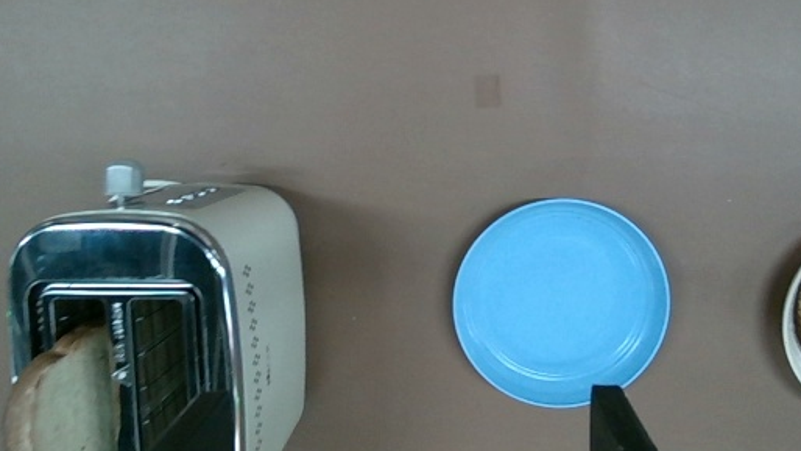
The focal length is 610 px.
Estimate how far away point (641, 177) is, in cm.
56.2
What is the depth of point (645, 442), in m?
0.120
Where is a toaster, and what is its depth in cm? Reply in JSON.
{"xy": [187, 269], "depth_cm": 39.1}
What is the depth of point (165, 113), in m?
0.563
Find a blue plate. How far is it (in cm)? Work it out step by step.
Location: (561, 298)
Edges: (462, 347), (658, 257)
Apparent size = sqrt((658 - 462)^2 + (347 - 257)^2) = 216 px
Actual size ≈ 19.8 cm
Depth = focal length * actual size / apparent size = 610 * 19.8 / 216 = 55.9 cm
